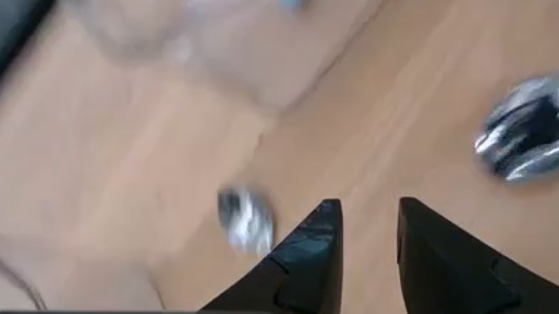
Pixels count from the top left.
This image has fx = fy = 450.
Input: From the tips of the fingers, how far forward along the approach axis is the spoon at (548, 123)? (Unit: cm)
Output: 8.9 centimetres in the pointing direction.
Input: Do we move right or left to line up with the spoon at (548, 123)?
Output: I'd say right.
